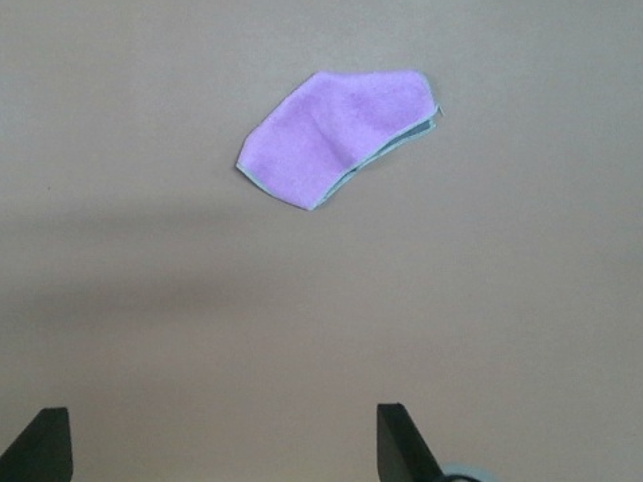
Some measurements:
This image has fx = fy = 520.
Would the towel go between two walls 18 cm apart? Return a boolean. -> true
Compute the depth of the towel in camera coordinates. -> Its depth is about 60.4 cm.
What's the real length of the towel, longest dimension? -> Around 22.7 cm, longest side.
